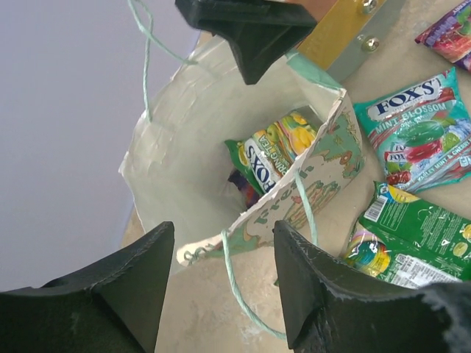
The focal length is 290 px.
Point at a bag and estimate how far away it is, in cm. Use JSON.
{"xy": [177, 167], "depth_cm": 36.6}
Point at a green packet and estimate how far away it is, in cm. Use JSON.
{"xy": [409, 243], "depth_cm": 36.2}
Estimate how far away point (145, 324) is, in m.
0.100
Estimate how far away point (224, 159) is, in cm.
44.4
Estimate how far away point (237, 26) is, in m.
0.175
